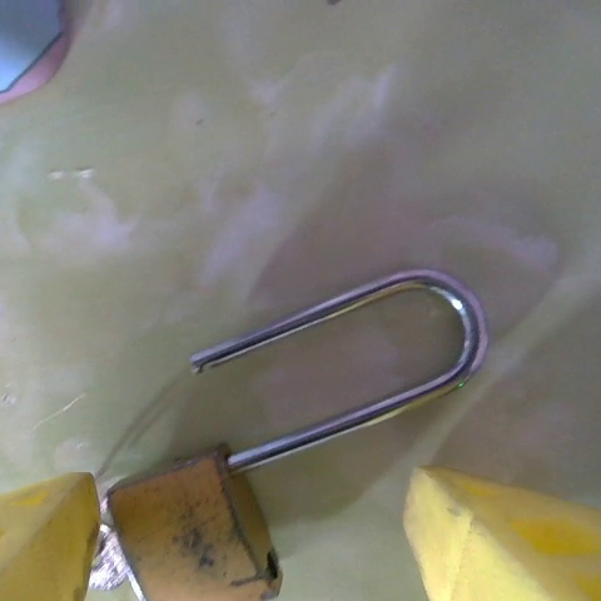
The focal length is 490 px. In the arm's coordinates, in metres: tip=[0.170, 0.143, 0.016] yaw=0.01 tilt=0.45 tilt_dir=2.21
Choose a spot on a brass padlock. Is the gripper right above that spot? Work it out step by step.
Brass padlock: at (187, 535)
Spot straight below the gripper: (255, 490)
Offset right in the image ~ -0.012 m
Offset up in the image ~ -0.008 m
Image right, in the arm's axes = (cos(yaw), sin(yaw)) = (cos(0.01), sin(0.01)) = (1.000, 0.010)
Image up, in the arm's axes = (-sin(yaw), cos(yaw)) = (-0.010, 1.000)
Move = offset right * image right + offset up * image up = -0.012 * (1.000, 0.010) + (-0.008) * (-0.010, 1.000) = (-0.012, -0.008) m
New position = tip + move = (0.170, 0.143) + (-0.012, -0.008) = (0.158, 0.135) m
Length of the move = sqrt((-0.012)**2 + (-0.008)**2) = 0.014 m
Lined up (within 0.02 m)? 0.014 < 0.02, so yes
